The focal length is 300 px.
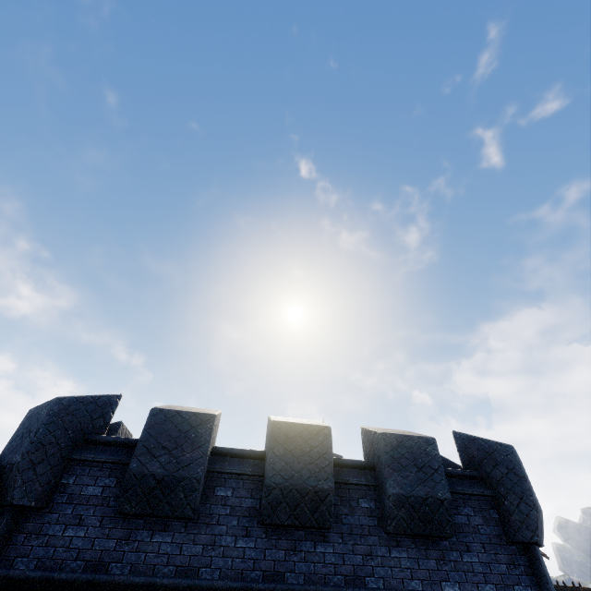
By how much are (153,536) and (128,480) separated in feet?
3.50

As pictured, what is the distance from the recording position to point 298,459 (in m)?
6.06

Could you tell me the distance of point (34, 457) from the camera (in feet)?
17.8

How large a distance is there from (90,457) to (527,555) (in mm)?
9068

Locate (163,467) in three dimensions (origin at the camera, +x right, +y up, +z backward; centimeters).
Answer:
(-248, -325, -557)

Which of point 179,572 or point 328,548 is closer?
point 179,572

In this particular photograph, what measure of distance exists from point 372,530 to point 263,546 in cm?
218

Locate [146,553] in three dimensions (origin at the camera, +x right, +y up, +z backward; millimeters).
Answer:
(-2598, -4497, -5148)

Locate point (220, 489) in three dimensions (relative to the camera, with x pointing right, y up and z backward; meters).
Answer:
(-1.51, -3.90, -5.93)

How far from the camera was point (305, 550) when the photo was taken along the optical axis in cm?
554

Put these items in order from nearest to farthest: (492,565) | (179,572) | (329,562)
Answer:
(179,572) → (329,562) → (492,565)

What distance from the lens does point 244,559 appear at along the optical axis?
532 cm

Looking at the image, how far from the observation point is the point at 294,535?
566 cm

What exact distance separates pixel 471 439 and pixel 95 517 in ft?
27.6

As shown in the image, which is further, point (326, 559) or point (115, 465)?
point (115, 465)

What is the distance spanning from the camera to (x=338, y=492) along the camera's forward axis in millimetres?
6242

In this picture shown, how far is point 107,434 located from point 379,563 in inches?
292

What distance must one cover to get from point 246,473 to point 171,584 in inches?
77.0

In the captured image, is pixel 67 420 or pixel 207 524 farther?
pixel 67 420

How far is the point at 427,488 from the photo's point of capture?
6133 mm

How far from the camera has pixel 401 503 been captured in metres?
5.93

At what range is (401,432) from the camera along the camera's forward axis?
23.6ft

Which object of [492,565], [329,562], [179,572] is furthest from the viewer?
[492,565]
